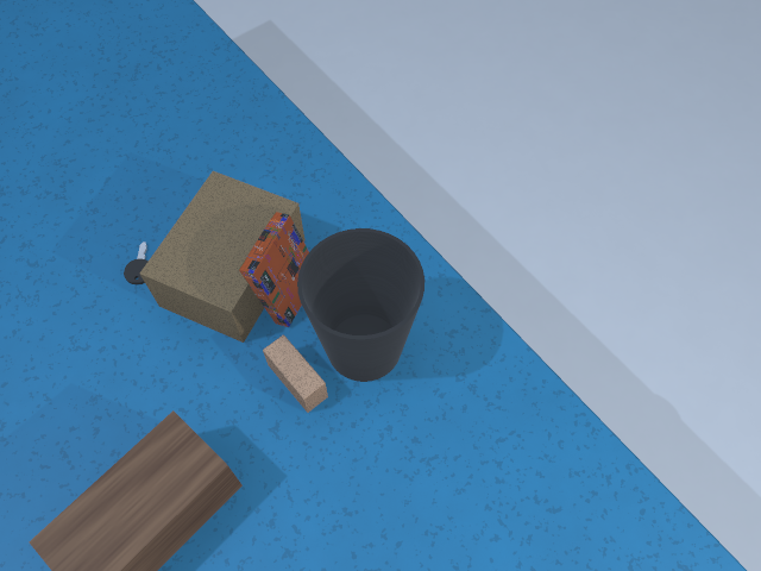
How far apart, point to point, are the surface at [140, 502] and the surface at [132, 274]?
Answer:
Approx. 22.8 cm
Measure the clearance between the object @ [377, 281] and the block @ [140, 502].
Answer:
Approx. 11.0 cm
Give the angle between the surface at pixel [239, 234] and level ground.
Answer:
Approx. 0°
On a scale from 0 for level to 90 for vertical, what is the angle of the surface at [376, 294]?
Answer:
Approx. 83°
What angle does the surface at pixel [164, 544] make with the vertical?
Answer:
Approx. 0°
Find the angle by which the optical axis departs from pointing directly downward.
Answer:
Approx. 29°
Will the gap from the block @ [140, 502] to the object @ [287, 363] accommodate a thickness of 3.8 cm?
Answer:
Yes
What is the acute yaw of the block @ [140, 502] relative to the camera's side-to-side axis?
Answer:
Approx. 48°
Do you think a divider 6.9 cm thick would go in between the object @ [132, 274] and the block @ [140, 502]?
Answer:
Yes
